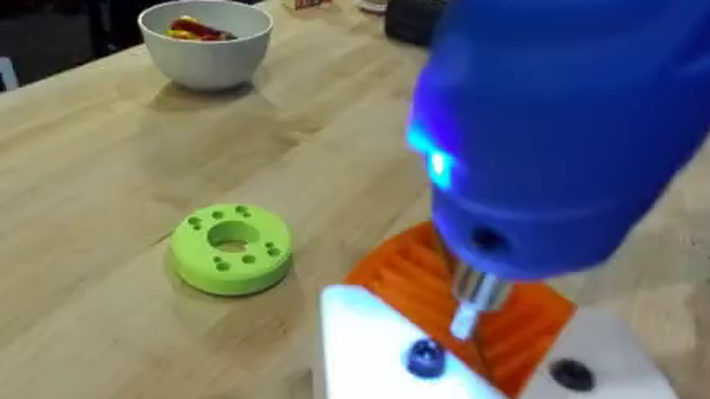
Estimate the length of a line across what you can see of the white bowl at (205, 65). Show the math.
Physical size ≈ 13.1 cm
Opposite edges: (145, 44), (267, 44)
Size in pixels = 267 - 145 = 122 px
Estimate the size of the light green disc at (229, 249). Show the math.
Physical size ≈ 8.5 cm
Opposite edges: (172, 249), (291, 249)
Size in pixels = 291 - 172 = 119 px
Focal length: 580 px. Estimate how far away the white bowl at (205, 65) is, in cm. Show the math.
Depth = focal length · physical size / size in pixels = 580 · 13.1 / 122 = 62.3 cm
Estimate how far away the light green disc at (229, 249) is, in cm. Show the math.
Depth = focal length · physical size / size in pixels = 580 · 8.5 / 119 = 41.4 cm
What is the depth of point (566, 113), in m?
0.099
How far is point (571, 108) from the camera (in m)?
0.098
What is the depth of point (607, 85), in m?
0.094
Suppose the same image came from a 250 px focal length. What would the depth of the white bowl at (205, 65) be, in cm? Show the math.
Depth = focal length · physical size / size in pixels = 250 · 13.1 / 122 = 26.8 cm
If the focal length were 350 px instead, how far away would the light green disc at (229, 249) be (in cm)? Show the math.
Depth = focal length · physical size / size in pixels = 350 · 8.5 / 119 = 25.0 cm
